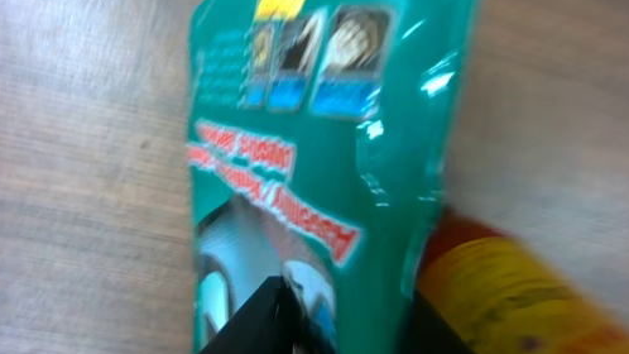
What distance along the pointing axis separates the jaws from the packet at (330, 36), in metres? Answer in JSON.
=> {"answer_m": 0.025}
